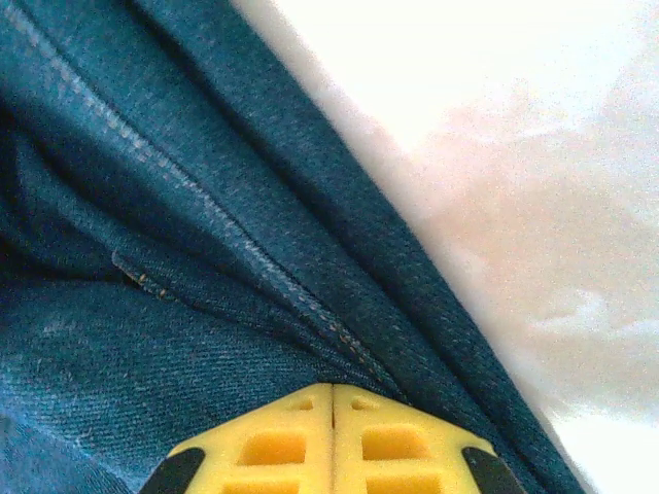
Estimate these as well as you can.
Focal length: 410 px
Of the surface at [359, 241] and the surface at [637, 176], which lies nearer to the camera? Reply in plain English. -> The surface at [637, 176] is closest.
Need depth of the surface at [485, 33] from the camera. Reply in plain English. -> Roughly 63 mm.
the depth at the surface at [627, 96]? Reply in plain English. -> Roughly 58 mm.
